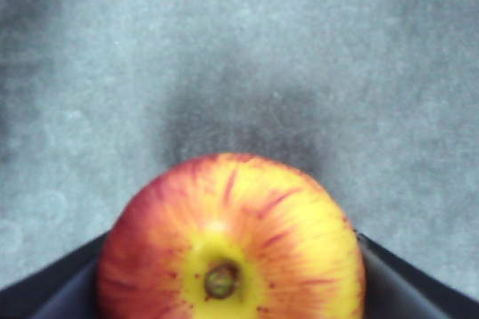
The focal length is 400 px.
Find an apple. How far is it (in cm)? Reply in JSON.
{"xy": [233, 250], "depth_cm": 9.3}
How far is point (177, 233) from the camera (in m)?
0.093
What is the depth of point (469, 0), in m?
0.150
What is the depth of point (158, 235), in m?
0.093
